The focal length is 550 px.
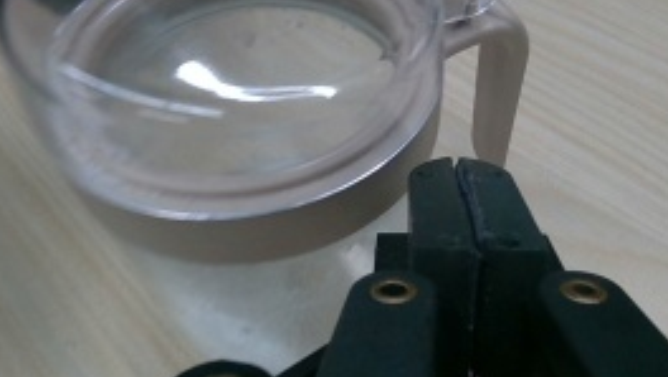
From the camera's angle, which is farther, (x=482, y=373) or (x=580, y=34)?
(x=580, y=34)

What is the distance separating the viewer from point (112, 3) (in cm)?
9.9

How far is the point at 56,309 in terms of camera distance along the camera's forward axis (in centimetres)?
18.3

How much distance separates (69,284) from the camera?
7.40 inches

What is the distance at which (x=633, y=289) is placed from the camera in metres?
0.173

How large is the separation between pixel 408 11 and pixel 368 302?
0.054 m

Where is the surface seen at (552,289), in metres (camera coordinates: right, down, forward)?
(0.029, 0.013, 0.070)

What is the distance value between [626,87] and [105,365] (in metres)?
0.225

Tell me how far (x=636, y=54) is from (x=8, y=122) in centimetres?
27.1

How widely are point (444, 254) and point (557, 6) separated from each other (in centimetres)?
23.4

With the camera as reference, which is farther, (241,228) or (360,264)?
(360,264)

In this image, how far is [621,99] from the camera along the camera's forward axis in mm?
223

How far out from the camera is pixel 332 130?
0.092 metres

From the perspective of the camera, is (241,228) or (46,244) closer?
(241,228)

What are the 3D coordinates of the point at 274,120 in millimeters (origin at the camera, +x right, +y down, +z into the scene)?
(-9, -11, 91)

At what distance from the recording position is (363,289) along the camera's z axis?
0.073 metres

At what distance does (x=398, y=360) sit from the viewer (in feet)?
0.197

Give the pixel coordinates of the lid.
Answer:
[218, 56]
